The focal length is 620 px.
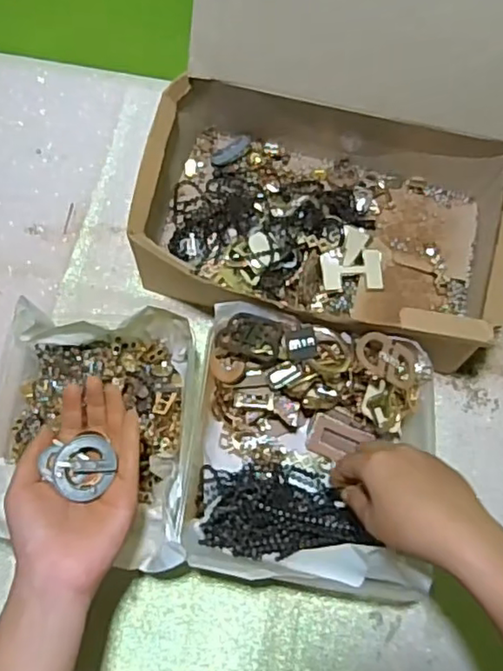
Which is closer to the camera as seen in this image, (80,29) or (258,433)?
(258,433)

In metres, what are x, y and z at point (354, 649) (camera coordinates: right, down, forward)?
(0.081, 0.247, 0.515)

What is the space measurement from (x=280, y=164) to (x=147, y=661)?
47.9 cm

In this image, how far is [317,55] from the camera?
53.3cm

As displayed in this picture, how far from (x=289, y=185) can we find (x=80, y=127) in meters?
0.248

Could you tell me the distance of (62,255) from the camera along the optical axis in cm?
62.6

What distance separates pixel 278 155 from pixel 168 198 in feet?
0.429

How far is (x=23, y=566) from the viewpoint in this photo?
1.291 feet

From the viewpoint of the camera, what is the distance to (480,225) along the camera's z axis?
0.634m

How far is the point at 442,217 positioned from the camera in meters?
0.639

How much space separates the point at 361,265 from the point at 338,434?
0.163 m

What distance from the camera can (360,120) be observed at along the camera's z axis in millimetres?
577

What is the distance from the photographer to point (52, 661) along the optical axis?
371mm

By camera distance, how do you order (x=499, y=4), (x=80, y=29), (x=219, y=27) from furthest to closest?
1. (x=80, y=29)
2. (x=219, y=27)
3. (x=499, y=4)

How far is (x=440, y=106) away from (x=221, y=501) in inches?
15.23

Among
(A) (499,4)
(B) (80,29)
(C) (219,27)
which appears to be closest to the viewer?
(A) (499,4)

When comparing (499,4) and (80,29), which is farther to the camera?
(80,29)

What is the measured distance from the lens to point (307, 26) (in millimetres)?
521

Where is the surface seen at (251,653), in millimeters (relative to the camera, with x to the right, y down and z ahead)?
(-1, 251, 516)

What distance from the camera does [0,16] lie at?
652mm

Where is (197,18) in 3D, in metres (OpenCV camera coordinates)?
(-0.049, -0.286, 0.532)

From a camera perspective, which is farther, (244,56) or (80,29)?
(80,29)

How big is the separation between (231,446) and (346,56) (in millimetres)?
359
